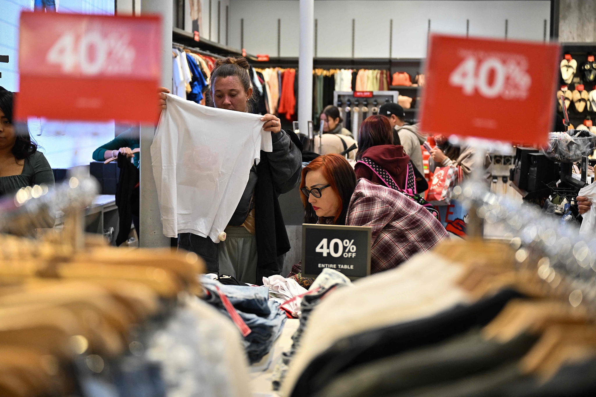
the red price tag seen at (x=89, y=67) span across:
31 centimetres
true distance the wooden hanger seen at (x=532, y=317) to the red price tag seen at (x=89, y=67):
107 centimetres
